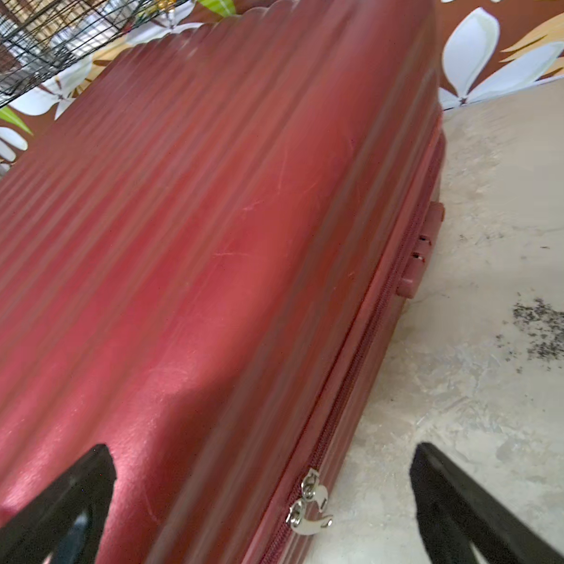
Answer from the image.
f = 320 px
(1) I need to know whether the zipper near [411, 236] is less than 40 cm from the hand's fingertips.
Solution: yes
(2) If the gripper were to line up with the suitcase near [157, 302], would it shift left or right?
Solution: Hmm, left.
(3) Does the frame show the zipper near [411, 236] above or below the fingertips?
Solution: The zipper near [411, 236] appears above the fingertips in the frame.
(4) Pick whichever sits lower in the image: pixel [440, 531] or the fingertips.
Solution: In the image, pixel [440, 531] appears lower than the fingertips.
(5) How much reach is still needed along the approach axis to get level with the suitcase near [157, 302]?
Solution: The suitcase near [157, 302]: 5.8 cm.
